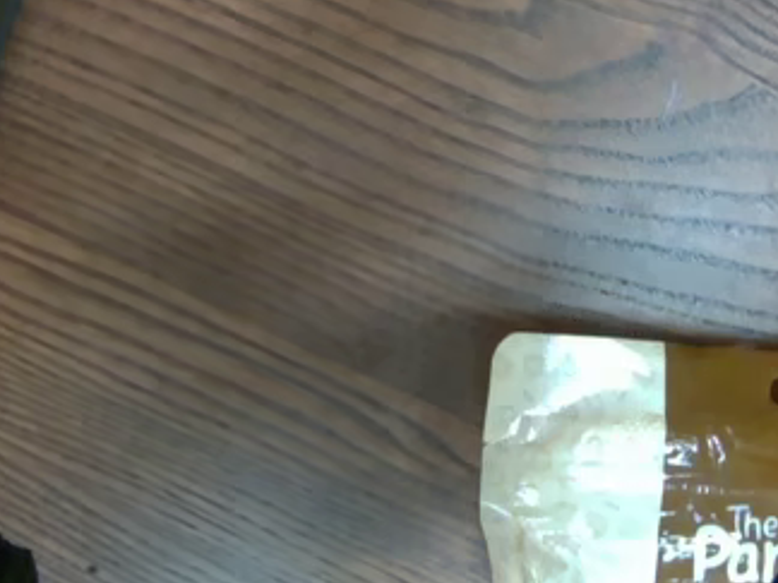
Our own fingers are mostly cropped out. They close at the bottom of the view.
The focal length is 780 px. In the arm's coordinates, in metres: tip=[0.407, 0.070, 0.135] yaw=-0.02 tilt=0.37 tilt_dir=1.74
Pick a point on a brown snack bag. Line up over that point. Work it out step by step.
Brown snack bag: pixel (685, 457)
Going straight down, the gripper lands at: (422, 370)
Error right in the image ≈ 0.066 m
Error up in the image ≈ -0.013 m
Image right, in the arm's axes = (cos(yaw), sin(yaw)) = (cos(-0.02), sin(-0.02)) = (1.000, -0.020)
Image up, in the arm's axes = (-sin(yaw), cos(yaw)) = (0.020, 1.000)
Move = error right · image right + error up · image up = 0.066 · (1.000, -0.020) + (-0.013) · (0.020, 1.000) = (0.066, -0.014) m
Goal = tip + move = (0.407, 0.070) + (0.066, -0.014) = (0.473, 0.056) m
Distance to move = √(0.066² + (-0.014)²) = 0.067 m
Lined up to begin with (within 0.02 m)? 0.067 ≥ 0.02, so no
